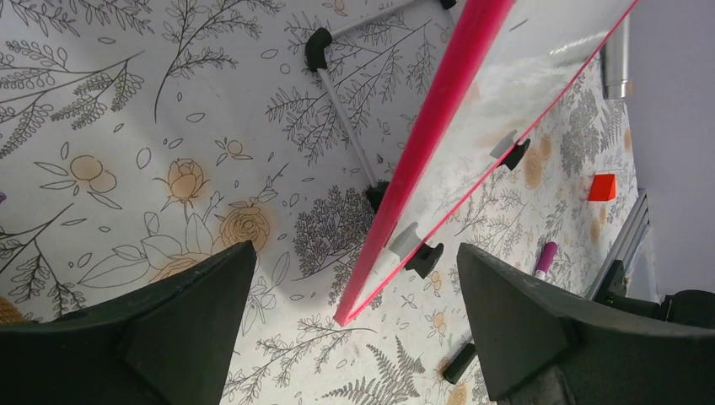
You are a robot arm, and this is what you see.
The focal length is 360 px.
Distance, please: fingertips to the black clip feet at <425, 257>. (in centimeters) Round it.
11 centimeters
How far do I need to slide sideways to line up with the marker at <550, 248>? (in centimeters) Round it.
22 centimeters right
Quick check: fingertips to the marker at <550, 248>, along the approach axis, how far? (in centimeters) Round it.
15 centimeters
